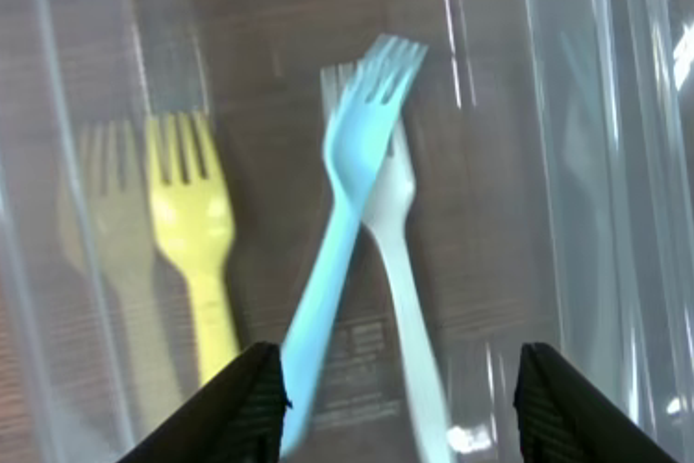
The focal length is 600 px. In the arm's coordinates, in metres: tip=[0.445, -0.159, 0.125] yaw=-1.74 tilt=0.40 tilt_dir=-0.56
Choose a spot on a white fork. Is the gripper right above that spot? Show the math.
White fork: at (391, 200)
Going straight down, the gripper lands at: (347, 219)
Gap right in the picture ≈ 0.017 m
Gap up in the picture ≈ 0.007 m
Picture right, in the arm's axes = (cos(yaw), sin(yaw)) = (cos(-1.74), sin(-1.74)) = (-0.168, -0.986)
Picture up, in the arm's axes = (-sin(yaw), cos(yaw)) = (0.986, -0.168)
Move = gap right × picture right + gap up × picture up = 0.017 × (-0.168, -0.986) + 0.007 × (0.986, -0.168) = (0.004, -0.018) m
Target = tip + move = (0.445, -0.159) + (0.004, -0.018) = (0.449, -0.177) m
Distance to move = √(0.004² + (-0.018)²) = 0.018 m
Lined up (within 0.02 m)? 0.018 < 0.02, so yes
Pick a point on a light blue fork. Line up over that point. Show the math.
Light blue fork: at (361, 121)
Going straight down, the gripper lands at: (347, 219)
Gap right in the picture ≈ 0.005 m
Gap up in the picture ≈ 0.036 m
Picture right, in the arm's axes = (cos(yaw), sin(yaw)) = (cos(-1.74), sin(-1.74)) = (-0.168, -0.986)
Picture up, in the arm's axes = (-sin(yaw), cos(yaw)) = (0.986, -0.168)
Move = gap right × picture right + gap up × picture up = 0.005 × (-0.168, -0.986) + 0.036 × (0.986, -0.168) = (0.035, -0.011) m
Target = tip + move = (0.445, -0.159) + (0.035, -0.011) = (0.480, -0.170) m
Distance to move = √(0.035² + (-0.011)²) = 0.037 m
Already lined up (within 0.02 m)? 0.037 ≥ 0.02, so no
